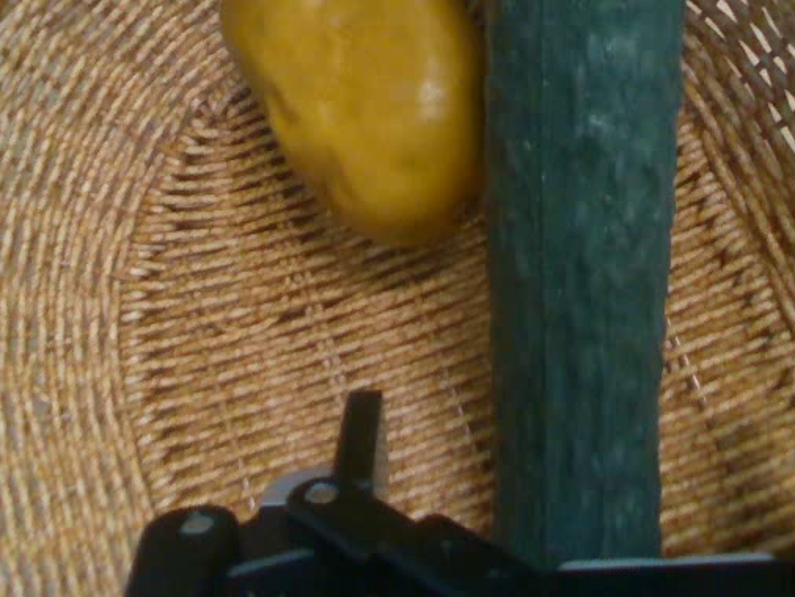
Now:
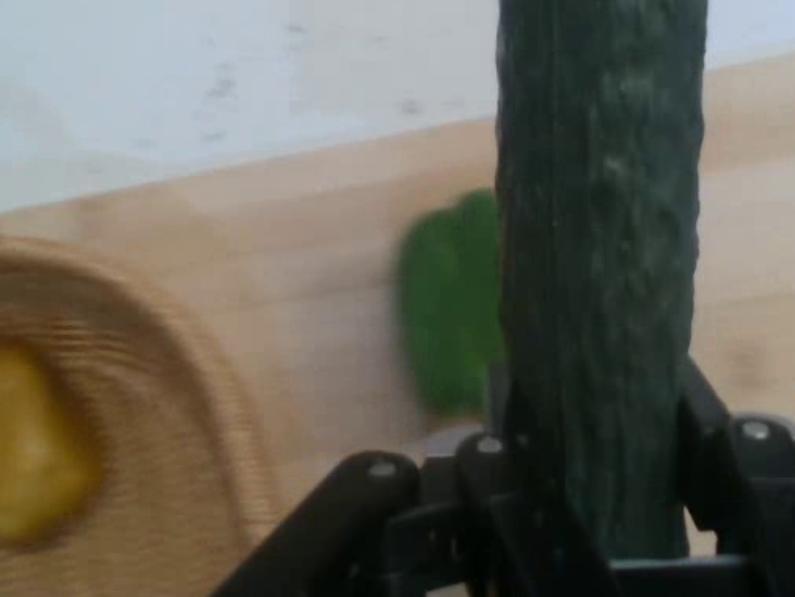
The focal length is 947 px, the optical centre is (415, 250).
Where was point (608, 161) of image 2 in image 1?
moved
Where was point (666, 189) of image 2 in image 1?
moved
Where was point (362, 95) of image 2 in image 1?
out of view
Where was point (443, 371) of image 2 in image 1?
out of view
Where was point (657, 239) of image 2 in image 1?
moved
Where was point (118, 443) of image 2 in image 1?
hidden
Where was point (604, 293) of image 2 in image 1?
moved
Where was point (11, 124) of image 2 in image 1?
out of view
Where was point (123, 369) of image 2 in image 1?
out of view
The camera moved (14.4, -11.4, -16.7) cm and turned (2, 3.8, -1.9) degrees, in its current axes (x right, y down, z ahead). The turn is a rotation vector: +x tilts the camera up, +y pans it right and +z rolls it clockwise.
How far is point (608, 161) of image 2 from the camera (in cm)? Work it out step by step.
Same point in image 1: it moved, so can't triangulate
Estimated depth ~ 13.8 cm
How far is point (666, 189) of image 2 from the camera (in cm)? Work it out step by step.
Same point in image 1: it moved, so can't triangulate
Estimated depth ~ 14.1 cm
